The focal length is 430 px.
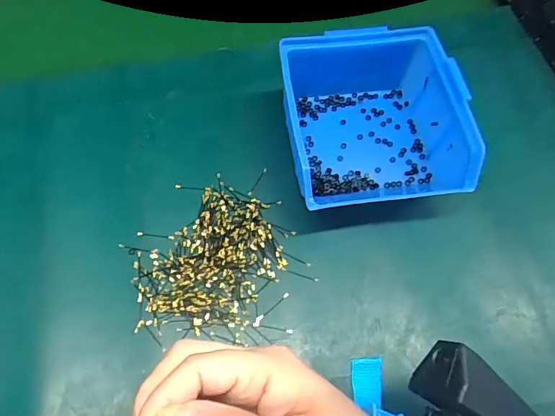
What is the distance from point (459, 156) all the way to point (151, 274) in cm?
23.6

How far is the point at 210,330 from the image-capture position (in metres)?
0.291

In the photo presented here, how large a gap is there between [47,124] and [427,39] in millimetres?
319

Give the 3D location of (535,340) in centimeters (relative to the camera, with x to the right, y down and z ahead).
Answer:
(18.1, 9.3, 30.0)

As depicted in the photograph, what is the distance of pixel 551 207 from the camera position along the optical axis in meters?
0.360

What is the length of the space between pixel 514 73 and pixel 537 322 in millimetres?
254

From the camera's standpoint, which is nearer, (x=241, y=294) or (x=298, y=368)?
(x=298, y=368)

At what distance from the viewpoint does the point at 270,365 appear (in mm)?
181

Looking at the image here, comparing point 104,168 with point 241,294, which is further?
point 104,168

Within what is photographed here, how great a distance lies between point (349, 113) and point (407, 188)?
82mm

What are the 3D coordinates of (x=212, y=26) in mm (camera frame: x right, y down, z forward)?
(-62, -173, 405)

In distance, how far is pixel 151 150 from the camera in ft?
1.152

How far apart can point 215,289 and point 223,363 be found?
0.126 meters

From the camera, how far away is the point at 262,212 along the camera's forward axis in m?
0.327

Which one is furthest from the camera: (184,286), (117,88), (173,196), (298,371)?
(117,88)

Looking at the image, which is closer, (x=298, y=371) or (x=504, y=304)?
(x=298, y=371)

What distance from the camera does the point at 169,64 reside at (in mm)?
388

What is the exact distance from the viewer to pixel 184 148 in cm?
35.2

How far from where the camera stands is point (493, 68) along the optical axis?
17.61 inches

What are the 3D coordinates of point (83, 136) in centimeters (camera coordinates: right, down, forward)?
(-16.2, -6.0, 35.7)

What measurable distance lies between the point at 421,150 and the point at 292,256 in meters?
0.142

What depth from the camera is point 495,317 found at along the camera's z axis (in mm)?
304

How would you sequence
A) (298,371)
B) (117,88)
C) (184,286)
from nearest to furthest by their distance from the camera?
(298,371), (184,286), (117,88)
